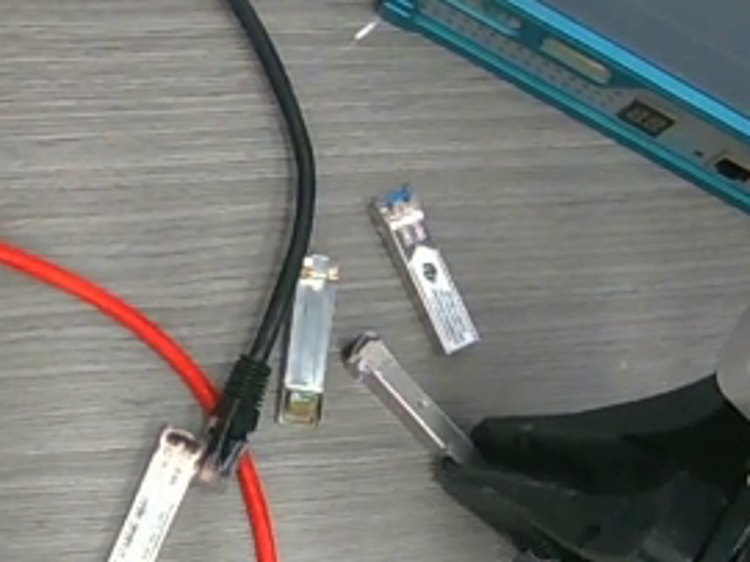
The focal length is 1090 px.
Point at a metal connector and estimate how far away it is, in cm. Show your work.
Pixel: (314, 300)
Endpoints: (298, 421), (320, 257)
Size in the image = sqrt((320 - 298)**2 + (421 - 257)**2) = 165 px
Real size ~ 5.4 cm
Distance from the camera = focal length * real size / size in the image = 1090 * 5.4 / 165 = 35.7 cm
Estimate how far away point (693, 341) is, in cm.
37.7
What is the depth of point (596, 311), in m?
0.37
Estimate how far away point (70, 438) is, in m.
0.35
